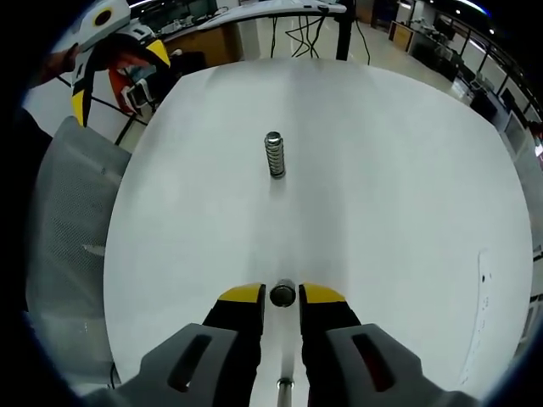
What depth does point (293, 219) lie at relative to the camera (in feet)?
0.564

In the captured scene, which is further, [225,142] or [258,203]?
[225,142]

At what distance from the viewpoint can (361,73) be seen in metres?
0.276

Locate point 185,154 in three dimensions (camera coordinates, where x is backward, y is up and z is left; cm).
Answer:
(-21.3, 7.1, 12.6)

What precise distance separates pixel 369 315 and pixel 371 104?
0.971ft

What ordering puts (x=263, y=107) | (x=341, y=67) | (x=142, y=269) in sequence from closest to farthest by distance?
(x=142, y=269) < (x=263, y=107) < (x=341, y=67)

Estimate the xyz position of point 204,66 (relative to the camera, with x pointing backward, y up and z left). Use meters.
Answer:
(-1.087, 1.201, 0.629)

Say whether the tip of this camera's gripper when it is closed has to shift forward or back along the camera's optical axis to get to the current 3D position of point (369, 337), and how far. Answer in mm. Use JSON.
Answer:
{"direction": "back", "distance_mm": 77}

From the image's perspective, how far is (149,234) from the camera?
0.573ft

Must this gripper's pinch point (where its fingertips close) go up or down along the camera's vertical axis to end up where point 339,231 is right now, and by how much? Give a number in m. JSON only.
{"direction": "up", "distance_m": 0.039}

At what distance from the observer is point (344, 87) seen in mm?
250

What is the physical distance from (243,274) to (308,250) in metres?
0.063

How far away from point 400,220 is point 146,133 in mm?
415

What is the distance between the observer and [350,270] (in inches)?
5.91

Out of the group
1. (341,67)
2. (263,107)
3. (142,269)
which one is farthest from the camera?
(341,67)

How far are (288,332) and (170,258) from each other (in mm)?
141

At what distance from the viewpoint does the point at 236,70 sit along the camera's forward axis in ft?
0.968

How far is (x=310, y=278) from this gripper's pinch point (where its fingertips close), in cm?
3.5

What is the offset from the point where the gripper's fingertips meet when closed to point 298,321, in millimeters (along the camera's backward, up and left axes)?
(-11, -41, -14)

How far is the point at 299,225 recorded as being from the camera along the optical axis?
6.65 inches

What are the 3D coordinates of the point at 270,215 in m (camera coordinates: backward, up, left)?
(-0.174, -0.008, 0.008)

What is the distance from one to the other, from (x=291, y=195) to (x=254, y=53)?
2.496 metres

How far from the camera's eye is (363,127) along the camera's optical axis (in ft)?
0.695

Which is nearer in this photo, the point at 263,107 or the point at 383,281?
the point at 383,281

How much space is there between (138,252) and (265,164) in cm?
19.1

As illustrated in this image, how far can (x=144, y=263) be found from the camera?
0.162 meters

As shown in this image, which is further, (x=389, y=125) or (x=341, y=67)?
(x=341, y=67)
